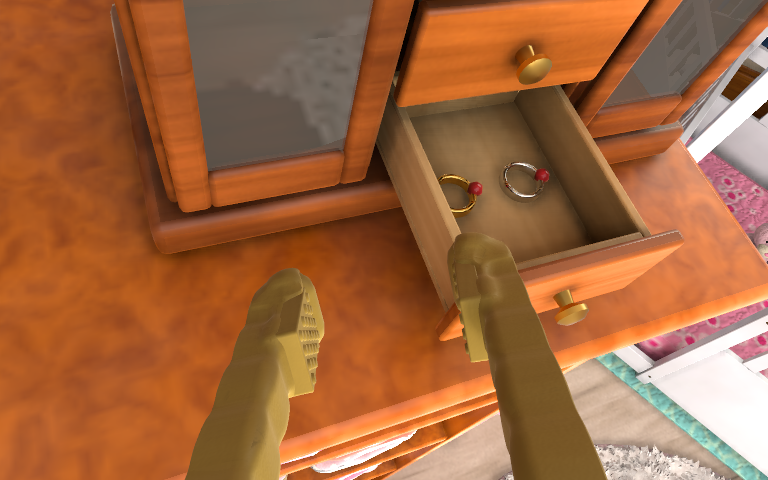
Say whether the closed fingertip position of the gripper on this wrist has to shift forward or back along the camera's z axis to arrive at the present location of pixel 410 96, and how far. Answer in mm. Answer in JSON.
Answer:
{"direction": "forward", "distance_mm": 51}

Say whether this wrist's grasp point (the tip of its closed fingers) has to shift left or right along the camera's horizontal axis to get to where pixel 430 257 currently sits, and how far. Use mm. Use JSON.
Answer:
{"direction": "right", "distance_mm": 20}

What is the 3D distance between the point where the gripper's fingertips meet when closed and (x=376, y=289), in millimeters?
104

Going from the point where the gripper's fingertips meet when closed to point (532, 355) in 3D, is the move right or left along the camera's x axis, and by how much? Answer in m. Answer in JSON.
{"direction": "right", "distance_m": 0.028}

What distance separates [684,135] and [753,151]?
2.445 feet

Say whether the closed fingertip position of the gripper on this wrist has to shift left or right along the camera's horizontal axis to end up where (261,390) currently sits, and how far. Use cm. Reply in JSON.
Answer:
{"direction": "left", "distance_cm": 2.6}

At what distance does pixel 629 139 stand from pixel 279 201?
0.21 metres

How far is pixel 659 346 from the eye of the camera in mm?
1749

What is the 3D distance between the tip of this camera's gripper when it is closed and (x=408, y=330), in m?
0.10

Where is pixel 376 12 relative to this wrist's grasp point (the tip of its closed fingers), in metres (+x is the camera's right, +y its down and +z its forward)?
(-0.003, -0.090, 0.008)

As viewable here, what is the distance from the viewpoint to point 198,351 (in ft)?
0.81

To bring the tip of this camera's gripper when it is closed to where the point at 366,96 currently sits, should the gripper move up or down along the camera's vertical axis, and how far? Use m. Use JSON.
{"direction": "up", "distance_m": 0.071}

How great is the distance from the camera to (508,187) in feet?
0.88

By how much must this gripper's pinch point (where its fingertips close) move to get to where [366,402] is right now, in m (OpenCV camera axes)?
(-0.008, 0.056, 0.076)

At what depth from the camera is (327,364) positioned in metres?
0.25

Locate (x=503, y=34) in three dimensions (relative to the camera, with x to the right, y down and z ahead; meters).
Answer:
(0.045, -0.077, 0.210)

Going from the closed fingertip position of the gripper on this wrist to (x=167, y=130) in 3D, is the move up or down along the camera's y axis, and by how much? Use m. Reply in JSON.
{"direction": "up", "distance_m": 0.054}

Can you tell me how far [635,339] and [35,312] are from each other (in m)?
0.29

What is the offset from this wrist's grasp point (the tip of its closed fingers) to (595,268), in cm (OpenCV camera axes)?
(8.2, -0.5, 4.3)

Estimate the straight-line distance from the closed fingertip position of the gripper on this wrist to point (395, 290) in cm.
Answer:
10.6
